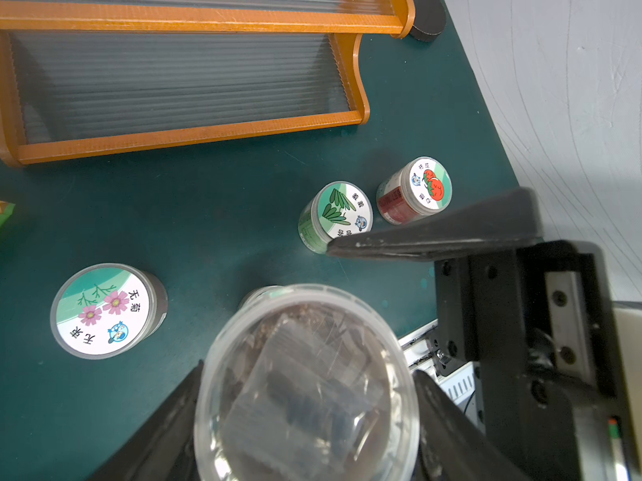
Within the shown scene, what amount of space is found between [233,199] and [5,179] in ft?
0.859

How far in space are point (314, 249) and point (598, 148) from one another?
0.561m

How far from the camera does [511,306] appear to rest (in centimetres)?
12.0

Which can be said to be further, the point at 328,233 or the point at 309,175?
the point at 309,175

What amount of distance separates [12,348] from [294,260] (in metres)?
0.334

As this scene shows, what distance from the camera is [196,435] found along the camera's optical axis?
7.4 cm

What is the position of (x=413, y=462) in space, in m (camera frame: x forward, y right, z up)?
(0.078, 0.025, -0.057)

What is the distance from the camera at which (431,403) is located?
0.081m

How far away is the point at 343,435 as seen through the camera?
8.0 centimetres

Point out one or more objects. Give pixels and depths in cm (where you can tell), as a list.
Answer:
- orange-brown three-tier rack (186, 135): 36.1 cm
- seed container (303, 387)

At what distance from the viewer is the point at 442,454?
75 millimetres

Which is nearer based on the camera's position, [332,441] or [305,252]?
[332,441]

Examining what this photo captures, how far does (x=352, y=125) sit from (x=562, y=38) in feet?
1.400

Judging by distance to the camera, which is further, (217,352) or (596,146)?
(596,146)

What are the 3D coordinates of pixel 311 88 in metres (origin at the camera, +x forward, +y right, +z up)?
(0.461, -0.017, 0.248)

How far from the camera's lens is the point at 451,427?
0.240ft

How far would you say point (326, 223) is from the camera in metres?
0.343

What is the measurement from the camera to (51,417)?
0.943 feet
